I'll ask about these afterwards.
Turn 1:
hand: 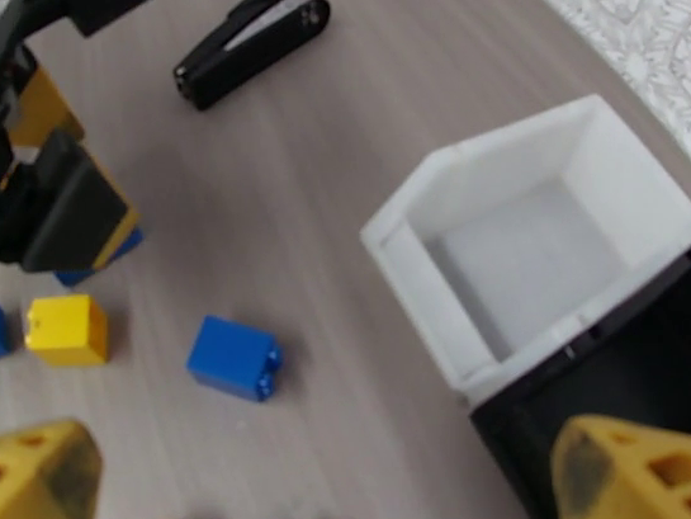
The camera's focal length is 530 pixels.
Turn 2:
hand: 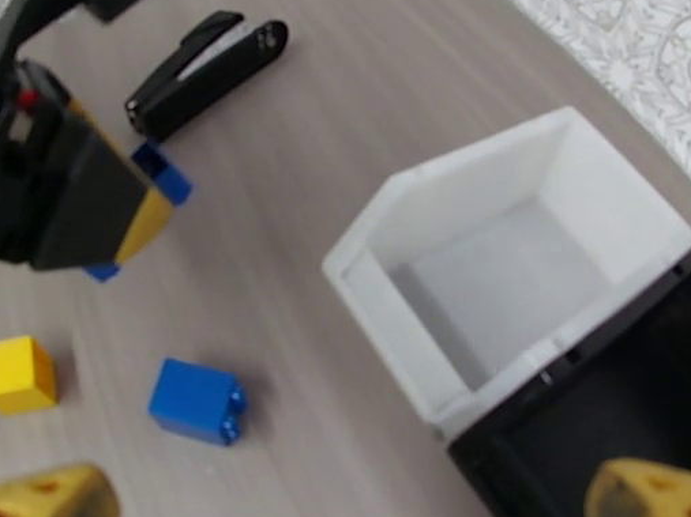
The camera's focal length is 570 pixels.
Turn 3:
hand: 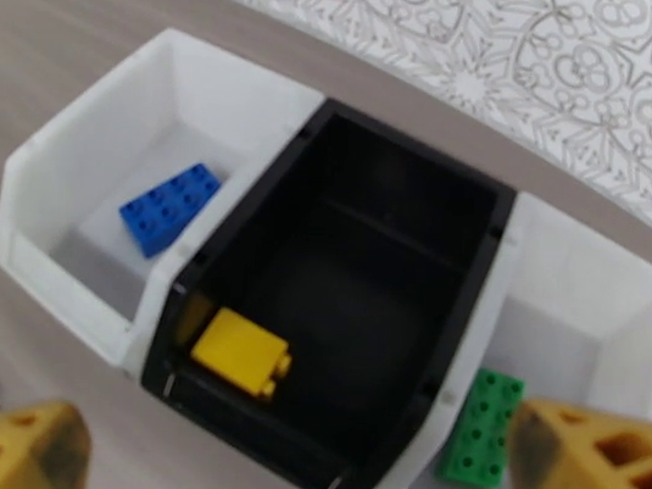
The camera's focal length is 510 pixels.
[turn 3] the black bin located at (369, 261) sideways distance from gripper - Right: 0.039 m.
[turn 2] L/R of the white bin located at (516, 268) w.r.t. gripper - Right.
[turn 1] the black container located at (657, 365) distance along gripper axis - 0.145 m.
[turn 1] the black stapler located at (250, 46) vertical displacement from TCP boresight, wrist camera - Up: 0.004 m.
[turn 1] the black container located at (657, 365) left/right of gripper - Right.
